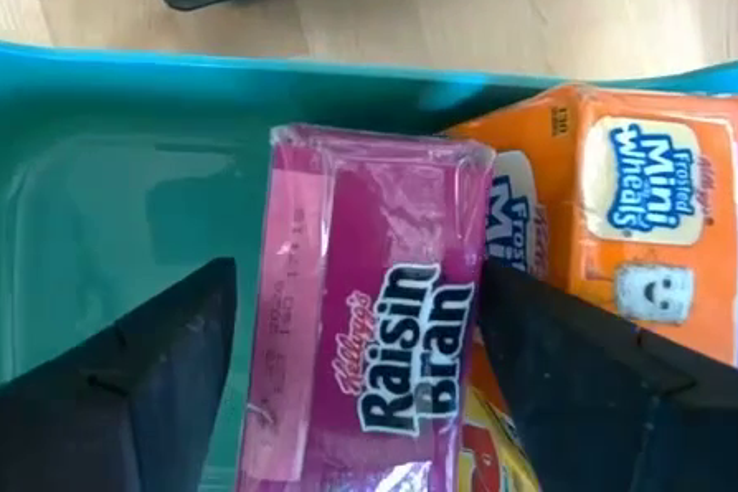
Question: How far away is the orange box at 652,220 from the hand's fingertips? Give it in metres.
Answer: 0.054

Question: Measure how far the pink box at 362,317 is from the gripper's fingertips. Give it in metres.
Answer: 0.016

